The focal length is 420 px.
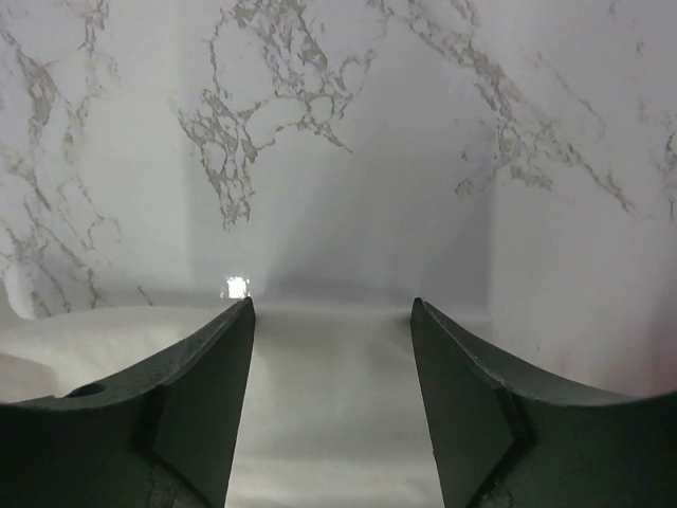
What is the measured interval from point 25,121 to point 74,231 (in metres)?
0.05

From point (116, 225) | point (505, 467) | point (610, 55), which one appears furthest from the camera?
point (116, 225)

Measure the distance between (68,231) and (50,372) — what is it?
0.201ft

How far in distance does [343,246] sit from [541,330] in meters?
0.08

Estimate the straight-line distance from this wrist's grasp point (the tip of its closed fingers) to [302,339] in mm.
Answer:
22

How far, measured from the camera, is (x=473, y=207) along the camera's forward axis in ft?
0.49

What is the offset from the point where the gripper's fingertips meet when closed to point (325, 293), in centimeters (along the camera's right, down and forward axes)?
(-0.2, -0.6, 1.1)

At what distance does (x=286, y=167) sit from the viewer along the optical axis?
156 mm

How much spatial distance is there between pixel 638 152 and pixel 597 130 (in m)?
0.02

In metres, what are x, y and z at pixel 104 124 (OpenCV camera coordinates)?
(-0.092, -0.052, 0.163)

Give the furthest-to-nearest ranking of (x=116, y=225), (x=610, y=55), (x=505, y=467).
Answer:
(x=116, y=225), (x=610, y=55), (x=505, y=467)

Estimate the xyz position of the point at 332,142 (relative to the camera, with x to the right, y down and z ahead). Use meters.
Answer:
(-0.001, -0.042, 0.153)

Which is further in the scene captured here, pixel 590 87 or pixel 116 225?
pixel 116 225

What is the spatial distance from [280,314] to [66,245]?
0.10 meters

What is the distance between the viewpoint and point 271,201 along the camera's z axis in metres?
0.16

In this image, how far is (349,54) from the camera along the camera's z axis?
149 mm

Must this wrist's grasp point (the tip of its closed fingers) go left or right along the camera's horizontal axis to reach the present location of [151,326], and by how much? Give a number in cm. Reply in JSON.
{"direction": "left", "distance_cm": 7.3}

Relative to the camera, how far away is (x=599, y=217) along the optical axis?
0.475 ft

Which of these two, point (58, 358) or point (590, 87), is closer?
point (590, 87)

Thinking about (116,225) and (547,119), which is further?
(116,225)

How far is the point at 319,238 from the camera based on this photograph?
0.517 feet

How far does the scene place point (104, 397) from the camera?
68 mm

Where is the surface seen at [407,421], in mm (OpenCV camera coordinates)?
(28, 66, 162)

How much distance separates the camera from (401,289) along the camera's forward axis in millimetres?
156

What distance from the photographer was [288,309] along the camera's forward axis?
0.16 m

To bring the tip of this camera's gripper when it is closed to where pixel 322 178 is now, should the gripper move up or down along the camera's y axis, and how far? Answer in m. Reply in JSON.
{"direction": "up", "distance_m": 0.049}

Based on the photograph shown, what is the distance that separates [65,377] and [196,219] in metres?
0.09
